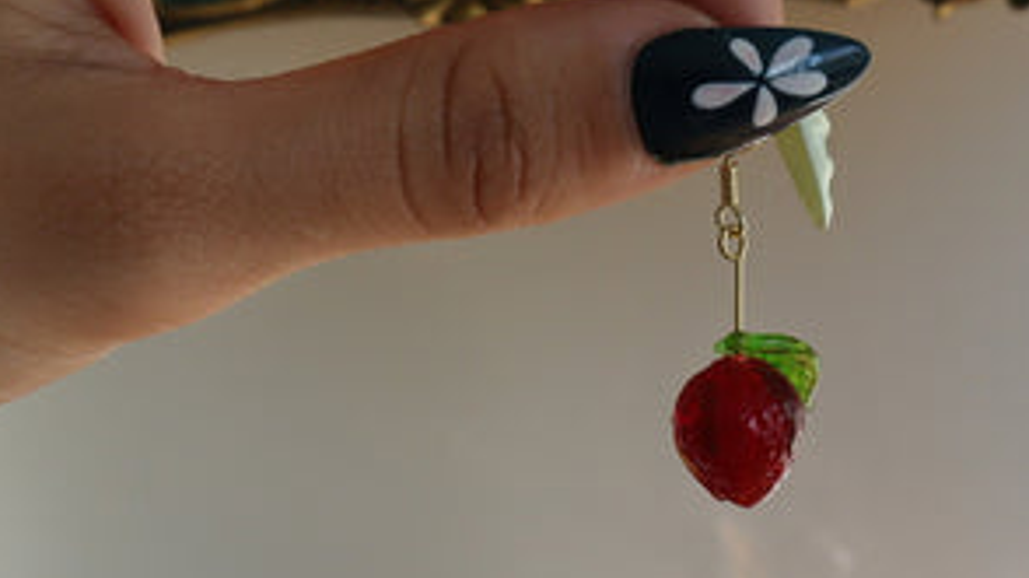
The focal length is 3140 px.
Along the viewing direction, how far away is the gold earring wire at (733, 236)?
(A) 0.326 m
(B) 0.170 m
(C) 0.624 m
A
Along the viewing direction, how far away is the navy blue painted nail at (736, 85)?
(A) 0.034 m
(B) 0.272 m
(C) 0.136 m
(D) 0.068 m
B
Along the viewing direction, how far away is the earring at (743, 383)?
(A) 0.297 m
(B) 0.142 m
A
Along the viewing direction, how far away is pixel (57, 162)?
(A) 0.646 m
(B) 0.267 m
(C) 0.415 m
B
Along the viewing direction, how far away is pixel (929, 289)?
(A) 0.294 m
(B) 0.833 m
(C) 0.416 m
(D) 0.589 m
C
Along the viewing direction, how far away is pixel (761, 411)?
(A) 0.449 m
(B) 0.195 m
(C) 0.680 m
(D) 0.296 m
D
